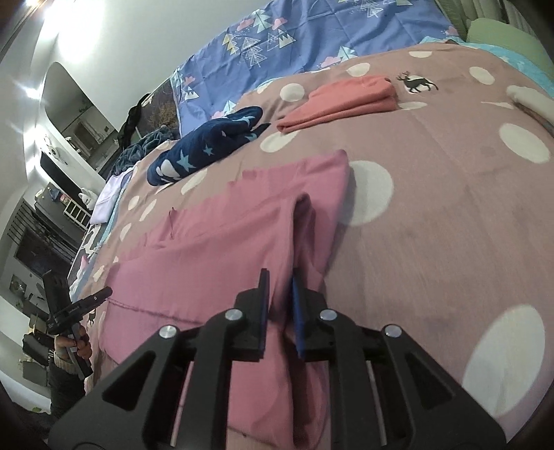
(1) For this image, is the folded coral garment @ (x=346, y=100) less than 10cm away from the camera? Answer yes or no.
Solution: No.
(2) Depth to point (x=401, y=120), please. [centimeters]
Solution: I'd say 20cm.
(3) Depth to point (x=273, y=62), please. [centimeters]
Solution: Somewhere near 77cm.
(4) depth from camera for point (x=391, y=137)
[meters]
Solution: Depth: 0.19m.
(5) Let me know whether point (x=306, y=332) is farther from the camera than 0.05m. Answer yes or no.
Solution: Yes.
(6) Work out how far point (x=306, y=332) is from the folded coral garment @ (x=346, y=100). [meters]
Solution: Looks like 0.30m.
